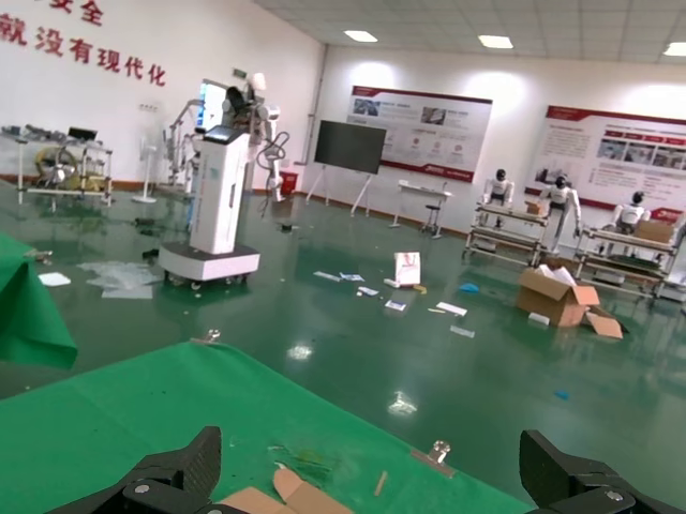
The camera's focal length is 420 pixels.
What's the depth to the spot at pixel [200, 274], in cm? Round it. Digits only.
295

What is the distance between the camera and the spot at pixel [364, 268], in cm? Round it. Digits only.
461

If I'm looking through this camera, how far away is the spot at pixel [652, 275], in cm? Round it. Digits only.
533

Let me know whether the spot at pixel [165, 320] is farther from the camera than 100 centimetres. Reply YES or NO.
YES

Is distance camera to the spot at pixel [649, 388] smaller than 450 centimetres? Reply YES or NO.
YES

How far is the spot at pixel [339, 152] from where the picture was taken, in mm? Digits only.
7856

